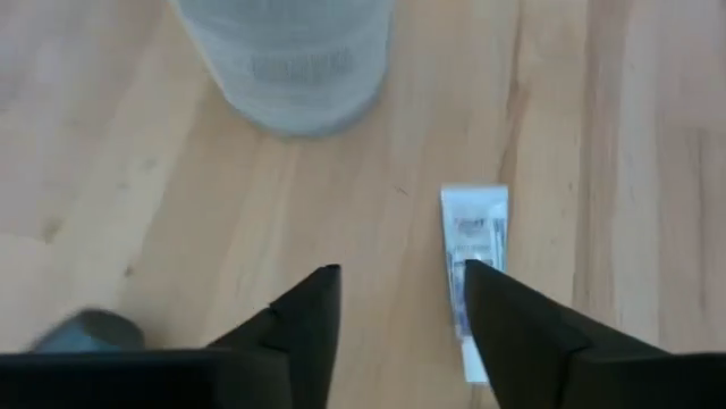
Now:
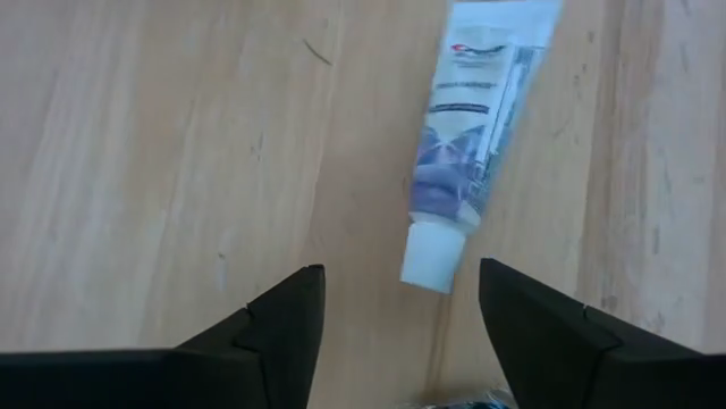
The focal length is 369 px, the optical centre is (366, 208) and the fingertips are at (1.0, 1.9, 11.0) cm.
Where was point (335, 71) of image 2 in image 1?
[411, 198]
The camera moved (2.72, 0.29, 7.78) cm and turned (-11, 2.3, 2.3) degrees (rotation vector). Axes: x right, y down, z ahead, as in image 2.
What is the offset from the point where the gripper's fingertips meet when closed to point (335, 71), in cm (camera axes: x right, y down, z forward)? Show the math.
Match in image 1: (411, 198)
Lens distortion: small
Corrected for the turn = (411, 198) rotated by (11, -2.3, -2.3) degrees = (395, 124)
Shift in x = 395 - 335 = 60 px
Pixels from centre = 395 - 366 = 29 px
Depth = (focal length * move right - pixels from centre * move ahead) / shift = (369 * 2.72 - 29 * 7.78) / 60 = (1003.68 - 225.62) / 60 = 778.06 / 60 = 13.0 cm
Right of the camera = (x - centre x) * depth / focal length = (335 - 366) * 13.0 / 369 = -1.1 cm
Down from the camera = (y - centre y) * depth / focal length = (71 - 208) * 13.0 / 369 = -4.8 cm
Offset = (right, down, depth) - fingertips = (-1.1, -4.8, 13.0) - (1.0, 1.9, 11.0) = (-2.1, -6.7, 2.0) cm
Between the fingers? no
